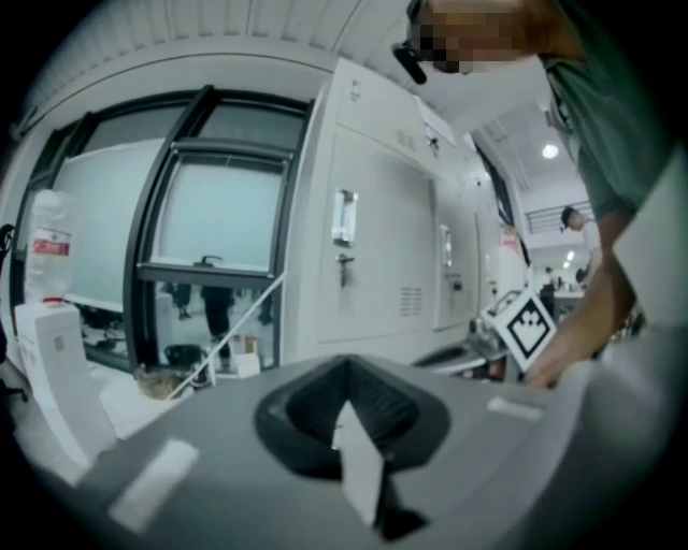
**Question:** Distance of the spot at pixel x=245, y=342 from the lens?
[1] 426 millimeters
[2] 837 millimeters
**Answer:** [2]

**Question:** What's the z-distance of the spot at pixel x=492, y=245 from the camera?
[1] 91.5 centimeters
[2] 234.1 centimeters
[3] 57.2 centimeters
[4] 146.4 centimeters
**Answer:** [3]

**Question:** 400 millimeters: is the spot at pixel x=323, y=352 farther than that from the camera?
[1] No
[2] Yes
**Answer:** [1]

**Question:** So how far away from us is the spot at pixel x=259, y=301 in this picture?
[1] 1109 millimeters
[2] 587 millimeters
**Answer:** [2]

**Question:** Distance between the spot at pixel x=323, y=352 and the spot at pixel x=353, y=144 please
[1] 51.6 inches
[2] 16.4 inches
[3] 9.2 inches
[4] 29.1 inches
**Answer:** [2]

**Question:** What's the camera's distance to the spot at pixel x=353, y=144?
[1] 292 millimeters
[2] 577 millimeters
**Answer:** [1]

